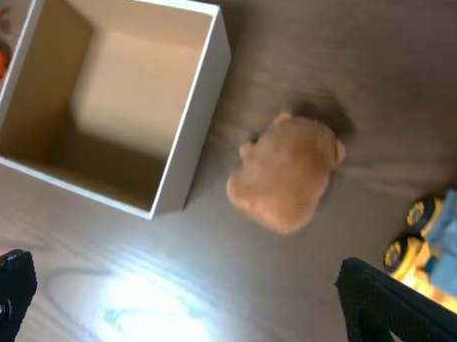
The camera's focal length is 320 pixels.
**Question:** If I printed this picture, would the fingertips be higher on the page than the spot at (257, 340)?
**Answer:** Yes.

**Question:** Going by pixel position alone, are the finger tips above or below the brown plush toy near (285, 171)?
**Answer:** Below.

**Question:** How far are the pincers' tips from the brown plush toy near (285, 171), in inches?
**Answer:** 7.2 in.

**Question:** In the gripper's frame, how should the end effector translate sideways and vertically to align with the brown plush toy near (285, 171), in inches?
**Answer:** Right: 3.1 in and down: 1.7 in.

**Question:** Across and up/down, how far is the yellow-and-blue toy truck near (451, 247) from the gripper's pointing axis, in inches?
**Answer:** Right: 8.0 in and down: 3.5 in.

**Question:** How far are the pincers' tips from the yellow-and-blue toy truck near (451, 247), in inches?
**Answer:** 10.0 in.

